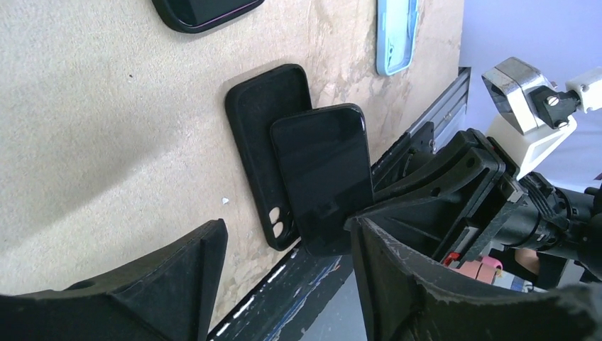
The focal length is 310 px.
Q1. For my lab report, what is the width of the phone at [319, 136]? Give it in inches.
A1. 2.7in.

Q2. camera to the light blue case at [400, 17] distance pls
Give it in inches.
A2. 13.6in.

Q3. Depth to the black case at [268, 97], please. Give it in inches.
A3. 8.9in.

